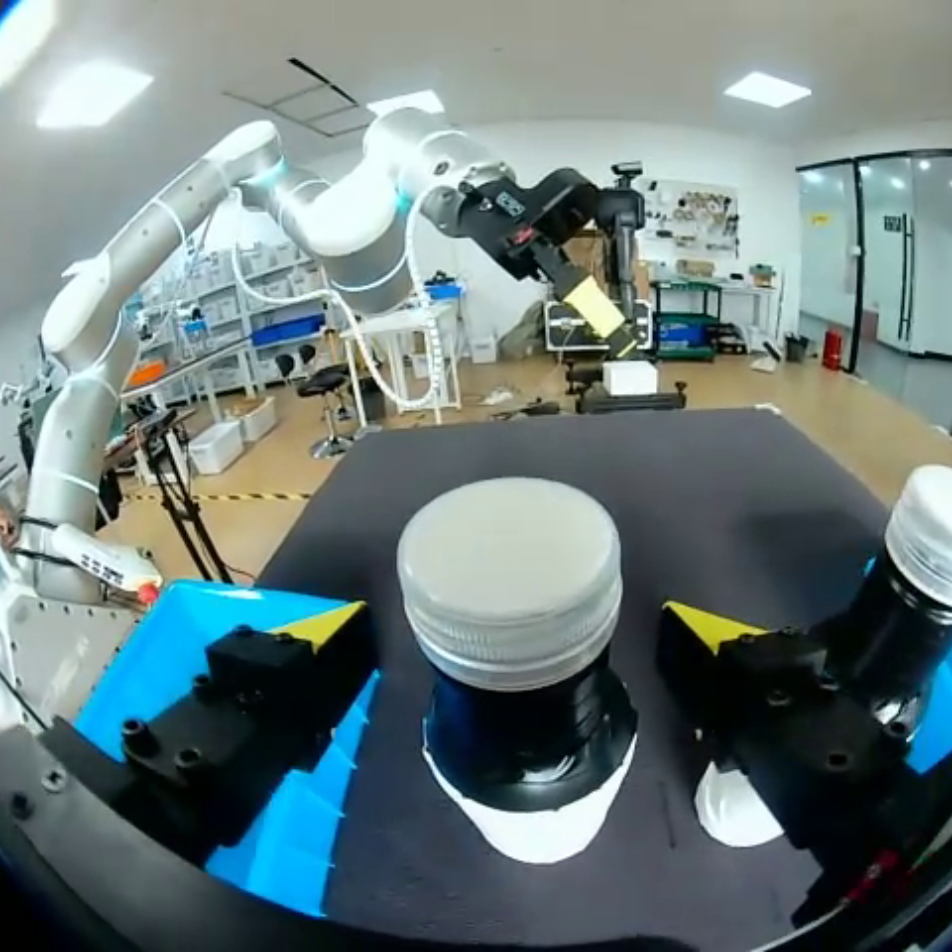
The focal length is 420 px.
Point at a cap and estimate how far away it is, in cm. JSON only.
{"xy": [510, 584], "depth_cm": 7.0}
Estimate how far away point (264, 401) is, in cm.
277.7
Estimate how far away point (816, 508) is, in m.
0.384
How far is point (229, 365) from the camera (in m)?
3.528
